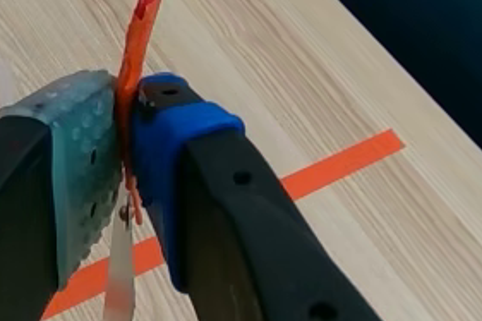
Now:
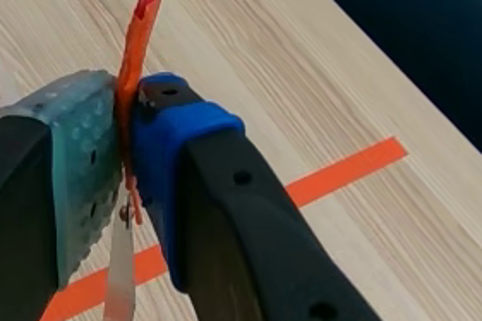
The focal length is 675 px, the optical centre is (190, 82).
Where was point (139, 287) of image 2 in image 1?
[137, 280]
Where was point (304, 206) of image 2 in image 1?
[301, 199]
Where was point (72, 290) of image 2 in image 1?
[71, 285]
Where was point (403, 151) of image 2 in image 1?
[401, 144]
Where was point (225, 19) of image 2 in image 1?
[223, 11]
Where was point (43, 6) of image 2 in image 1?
out of view
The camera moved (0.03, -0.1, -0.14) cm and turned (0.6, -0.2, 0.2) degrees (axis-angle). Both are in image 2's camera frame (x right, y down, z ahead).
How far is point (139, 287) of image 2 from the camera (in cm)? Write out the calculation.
In image 1: (137, 280)
Lens distortion: small
With the camera's turn undone = (137, 280) rotated by (-0.6, 0.2, -0.2) degrees = (140, 288)
Parallax in x = 140 - 139 = 1 px, too small to triangulate
Depth ≈ 42.3 cm
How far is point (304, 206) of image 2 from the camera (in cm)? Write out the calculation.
In image 1: (301, 199)
Lens distortion: small
With the camera's turn undone = (301, 199) rotated by (-0.6, 0.2, -0.2) degrees = (304, 206)
Parallax in x = 304 - 304 = 0 px, too small to triangulate
Depth ≈ 48.9 cm
